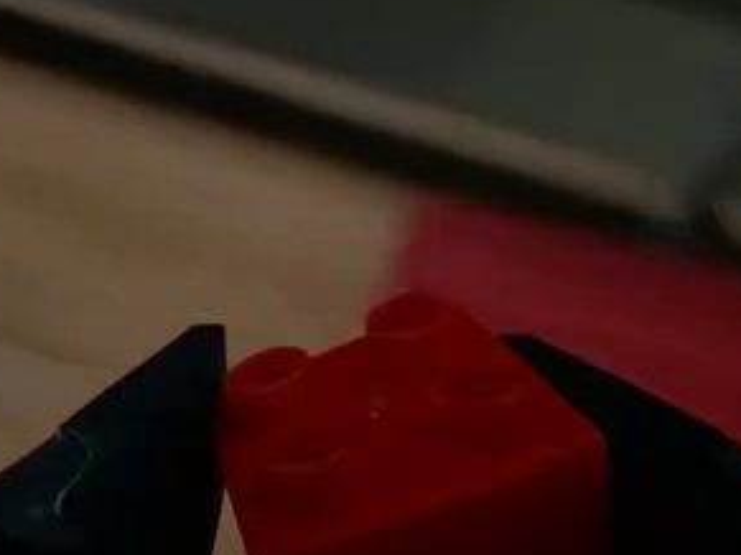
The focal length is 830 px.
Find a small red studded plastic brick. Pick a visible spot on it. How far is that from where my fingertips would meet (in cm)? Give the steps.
Where the fingertips would meet: at (376, 359), depth ≈ 10.9 cm
Small red studded plastic brick: at (416, 467), depth ≈ 7.6 cm
Forward = object depth - fingertip depth = 7.6 - 10.9 = -3.3 cm
Right of the fingertips ≈ 0.0 cm
Down from the fingertips ≈ 0.4 cm
Straight-line distance = sqrt(forward^2 + right^2 + down^2) = sqrt((-3.3)^2 + 0.0^2 + 0.4^2) = 3.3 cm
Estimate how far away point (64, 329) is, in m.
0.360
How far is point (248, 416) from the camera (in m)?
0.087
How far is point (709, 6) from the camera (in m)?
1.557
